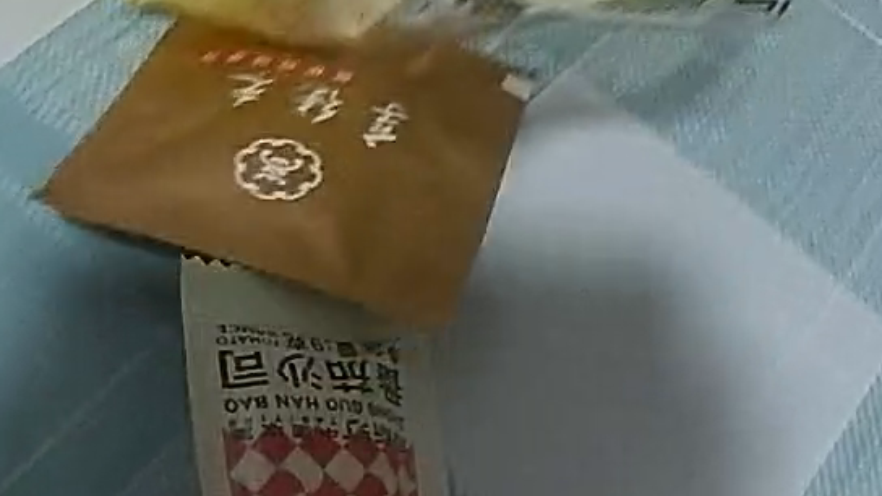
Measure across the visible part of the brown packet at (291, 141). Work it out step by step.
Physical span ≈ 5.8 cm
Edges: (124, 89), (491, 203)
Span in pixels = √((491 − 124)² + (203 − 89)²) = 384 px
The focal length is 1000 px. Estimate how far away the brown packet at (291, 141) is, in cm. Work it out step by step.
Distance = focal length × physical span ÷ span in pixels = 1000 × 5.8 ÷ 384 = 15.1 cm
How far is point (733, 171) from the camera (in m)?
0.15
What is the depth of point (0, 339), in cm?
13.1
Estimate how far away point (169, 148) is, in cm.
13.8
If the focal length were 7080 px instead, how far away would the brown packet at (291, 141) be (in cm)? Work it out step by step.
Distance = focal length × physical span ÷ span in pixels = 7080 × 5.8 ÷ 384 = 106.9 cm
